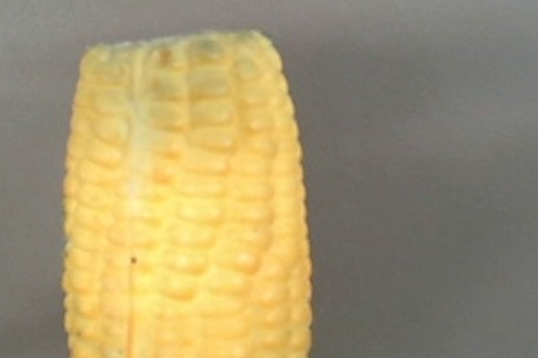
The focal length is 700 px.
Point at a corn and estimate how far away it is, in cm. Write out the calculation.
Location: (187, 242)
Endpoints: (67, 303), (309, 303)
Size in the image = 309 − 67 = 242 px
Physical size ≈ 4.5 cm
Distance from the camera = focal length × physical size / size in the image = 700 × 4.5 / 242 = 13.0 cm
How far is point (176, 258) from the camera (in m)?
0.120
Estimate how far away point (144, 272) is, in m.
0.120
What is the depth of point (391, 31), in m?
0.240
